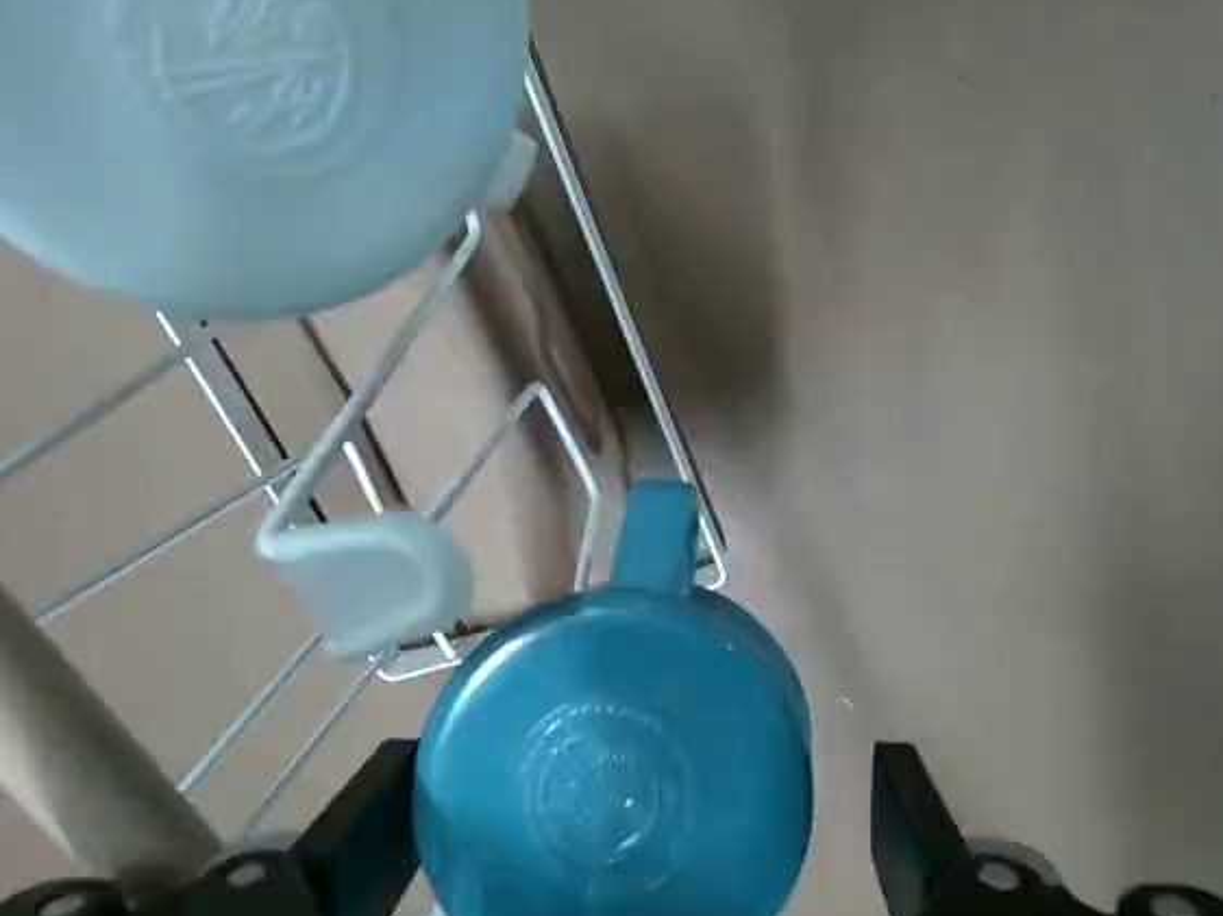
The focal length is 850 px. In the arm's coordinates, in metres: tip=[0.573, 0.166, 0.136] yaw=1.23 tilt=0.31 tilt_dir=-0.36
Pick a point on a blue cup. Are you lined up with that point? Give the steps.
Blue cup: pixel (614, 801)
Where the gripper would land: (655, 762)
Offset right in the picture ≈ -0.004 m
Offset up in the picture ≈ 0.019 m, ignoring height (the point only appears below the landing spot because of the viewpoint)
Picture right, in the arm's axes = (cos(yaw), sin(yaw)) = (cos(1.23), sin(1.23)) = (0.334, 0.942)
Picture up, in the arm's axes = (-sin(yaw), cos(yaw)) = (-0.942, 0.334)
Move = offset right · picture right + offset up · picture up = -0.004 · (0.334, 0.942) + 0.019 · (-0.942, 0.334) = (-0.019, 0.003) m
Target = tip + move = (0.573, 0.166) + (-0.019, 0.003) = (0.554, 0.169) m
Distance to move = √((-0.019)² + 0.003²) = 0.019 m
Lined up (within 0.02 m)? 0.019 < 0.02, so yes
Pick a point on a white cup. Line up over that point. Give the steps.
White cup: pixel (260, 114)
Where the gripper would land: (655, 762)
Offset right in the picture ≈ -0.036 m
Offset up in the picture ≈ 0.111 m
Picture right, in the arm's axes = (cos(yaw), sin(yaw)) = (cos(1.23), sin(1.23)) = (0.334, 0.942)
Picture up, in the arm's axes = (-sin(yaw), cos(yaw)) = (-0.942, 0.334)
Move = offset right · picture right + offset up · picture up = -0.036 · (0.334, 0.942) + 0.111 · (-0.942, 0.334) = (-0.117, 0.003) m
Target = tip + move = (0.573, 0.166) + (-0.117, 0.003) = (0.456, 0.169) m
Distance to move = √((-0.117)² + 0.003²) = 0.117 m
Lined up before moving (within 0.02 m)? 0.117 ≥ 0.02, so no
